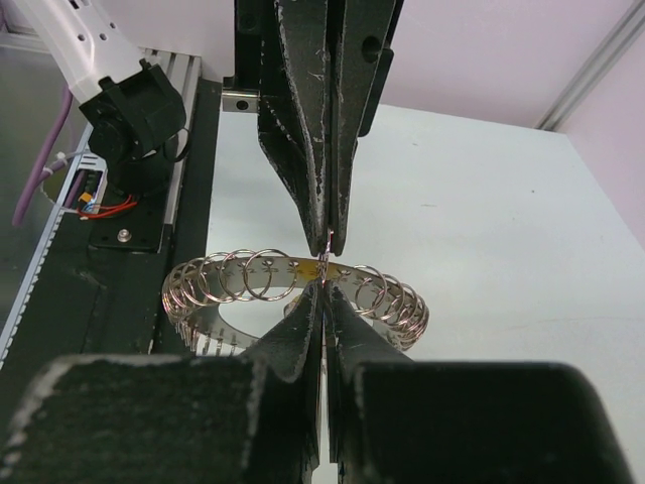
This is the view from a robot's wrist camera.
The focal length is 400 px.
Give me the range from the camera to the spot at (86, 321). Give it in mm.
Depth: 377 mm.
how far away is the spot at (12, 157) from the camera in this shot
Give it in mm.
Roughly 478 mm from the viewpoint.
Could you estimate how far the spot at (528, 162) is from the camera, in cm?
I'd estimate 71.0 cm.
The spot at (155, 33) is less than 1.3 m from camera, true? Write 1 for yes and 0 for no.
1
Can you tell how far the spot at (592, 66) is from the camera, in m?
About 0.727 m from the camera.
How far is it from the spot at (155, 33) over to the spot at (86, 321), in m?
~0.481 m
